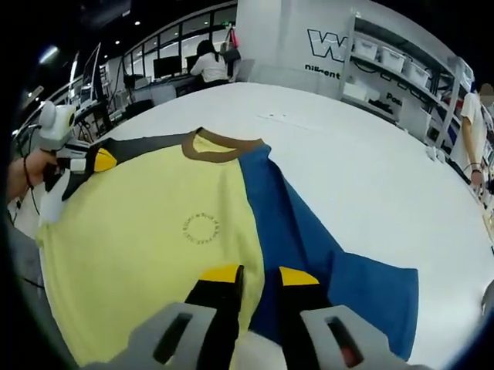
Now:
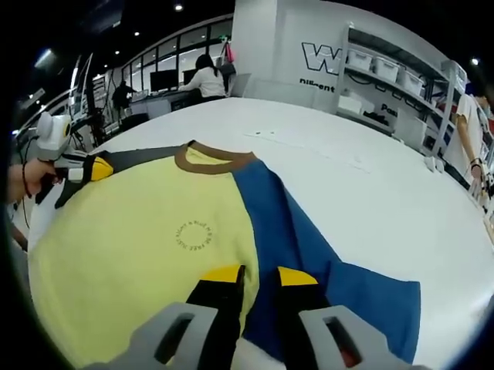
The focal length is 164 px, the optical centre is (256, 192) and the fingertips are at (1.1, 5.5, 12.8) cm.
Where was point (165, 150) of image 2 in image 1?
[172, 138]
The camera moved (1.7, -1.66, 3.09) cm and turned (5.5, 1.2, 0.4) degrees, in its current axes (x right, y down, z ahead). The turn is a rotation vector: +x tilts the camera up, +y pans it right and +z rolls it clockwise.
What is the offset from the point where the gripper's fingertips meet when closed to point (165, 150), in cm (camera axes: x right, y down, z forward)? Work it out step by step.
Match in image 1: (172, 138)
Lens distortion: too large to triangulate
Depth ≈ 26.8 cm
Right of the camera ≈ -17.3 cm
Down from the camera ≈ -8.0 cm
From the fingertips = (right, down, depth) - fingertips = (-17.3, -8.0, 26.8) - (1.1, 5.5, 12.8) = (-18.4, -13.5, 14.0) cm
Between the fingers? no
